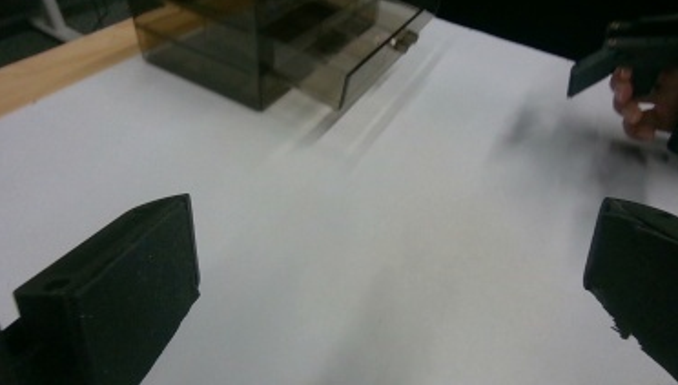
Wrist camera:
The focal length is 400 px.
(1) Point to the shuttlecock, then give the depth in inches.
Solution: I can't see the shuttlecock here.
(2) If I'm looking through this camera, how far away is point column 452, row 369 (inches)? Answer in a sentence.
Solution: In camera coordinates, point column 452, row 369 has a depth of 8.1 in.
(3) Guess how far the box located at column 277, row 31 is from the lens. (Unit: inches) Answer in a sentence.
Solution: The box located at column 277, row 31 has a depth from the camera of 11.9 in.
